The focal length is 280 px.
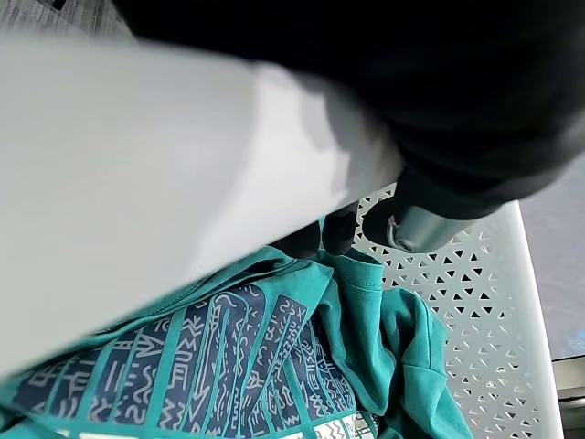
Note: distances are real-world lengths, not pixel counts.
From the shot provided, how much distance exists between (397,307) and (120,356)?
0.559ft

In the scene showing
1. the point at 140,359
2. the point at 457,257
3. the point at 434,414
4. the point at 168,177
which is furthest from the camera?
the point at 457,257

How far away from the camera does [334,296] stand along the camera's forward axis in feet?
0.634

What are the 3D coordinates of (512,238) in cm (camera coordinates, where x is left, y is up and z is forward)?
(-15.3, 0.0, 20.5)

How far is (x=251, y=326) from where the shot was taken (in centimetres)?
15.1

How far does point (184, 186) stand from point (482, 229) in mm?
227

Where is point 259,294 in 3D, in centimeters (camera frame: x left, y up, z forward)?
(2.2, -3.2, 15.9)

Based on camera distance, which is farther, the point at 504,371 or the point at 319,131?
the point at 504,371

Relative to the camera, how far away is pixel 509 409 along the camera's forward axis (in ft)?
0.777

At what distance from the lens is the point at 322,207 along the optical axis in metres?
0.072

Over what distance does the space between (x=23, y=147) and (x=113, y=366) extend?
10.0 cm

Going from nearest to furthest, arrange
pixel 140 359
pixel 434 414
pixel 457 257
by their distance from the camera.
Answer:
pixel 140 359, pixel 434 414, pixel 457 257

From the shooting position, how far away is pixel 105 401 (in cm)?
9.7

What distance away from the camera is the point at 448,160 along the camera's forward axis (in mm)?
62

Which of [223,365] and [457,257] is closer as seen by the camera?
[223,365]

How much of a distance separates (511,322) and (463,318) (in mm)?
32

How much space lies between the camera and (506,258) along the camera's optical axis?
210mm

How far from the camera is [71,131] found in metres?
0.039

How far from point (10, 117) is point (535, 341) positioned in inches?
11.71

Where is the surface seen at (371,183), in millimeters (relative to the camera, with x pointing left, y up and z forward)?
(-20, 15, 79)

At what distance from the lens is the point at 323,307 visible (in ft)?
0.621

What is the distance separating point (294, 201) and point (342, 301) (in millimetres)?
151

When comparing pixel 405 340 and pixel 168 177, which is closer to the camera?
pixel 168 177
